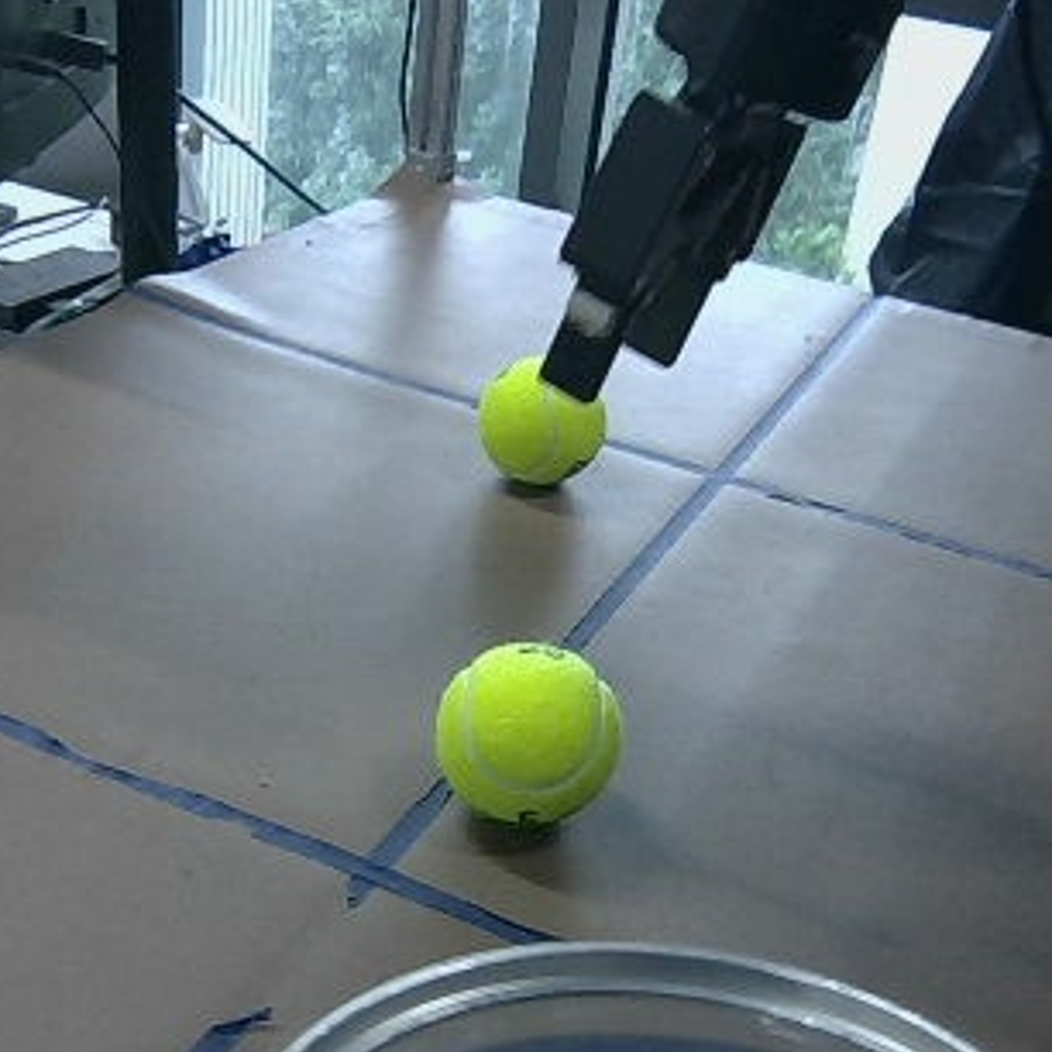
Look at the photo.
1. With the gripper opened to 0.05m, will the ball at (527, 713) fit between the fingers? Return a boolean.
false
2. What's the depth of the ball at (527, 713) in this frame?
The camera is separated from the ball at (527, 713) by 562mm.
